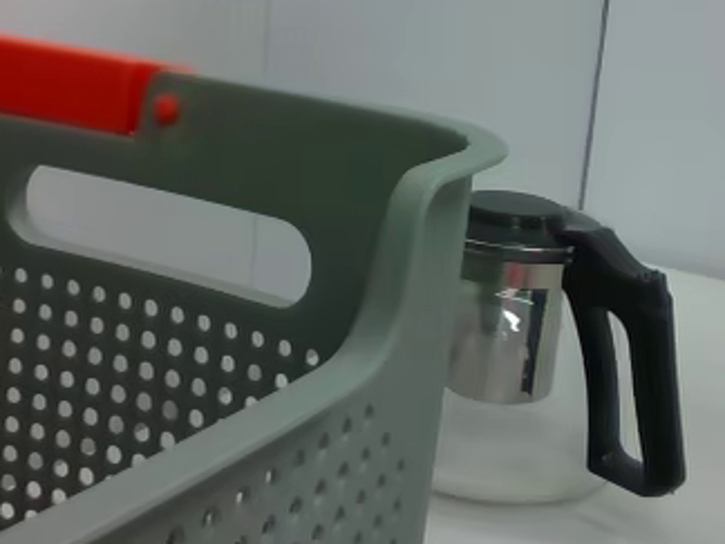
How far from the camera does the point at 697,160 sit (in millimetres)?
959

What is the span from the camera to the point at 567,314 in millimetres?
585

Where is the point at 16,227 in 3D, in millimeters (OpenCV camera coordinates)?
(-111, -15, 441)

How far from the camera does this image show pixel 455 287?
13.12 inches

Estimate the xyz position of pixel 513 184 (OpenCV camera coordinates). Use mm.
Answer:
(102, -59, 913)

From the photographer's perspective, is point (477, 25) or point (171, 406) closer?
point (171, 406)

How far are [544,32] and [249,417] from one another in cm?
69.1

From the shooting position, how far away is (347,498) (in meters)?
0.299

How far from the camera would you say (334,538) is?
29.7 centimetres

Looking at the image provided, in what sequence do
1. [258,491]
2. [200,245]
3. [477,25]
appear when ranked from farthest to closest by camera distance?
[477,25] > [200,245] > [258,491]

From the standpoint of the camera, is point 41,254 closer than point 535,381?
Yes

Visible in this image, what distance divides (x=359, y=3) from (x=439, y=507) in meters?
0.273

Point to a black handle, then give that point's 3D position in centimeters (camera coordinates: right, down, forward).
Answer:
[654, 372], at (11.6, 4.0, 54.2)

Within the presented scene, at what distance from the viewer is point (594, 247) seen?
1.816ft

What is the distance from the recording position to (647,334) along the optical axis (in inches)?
21.22

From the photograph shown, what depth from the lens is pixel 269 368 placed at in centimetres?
40.4

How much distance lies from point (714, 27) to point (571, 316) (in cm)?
42.0

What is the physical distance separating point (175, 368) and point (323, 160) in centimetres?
8.7
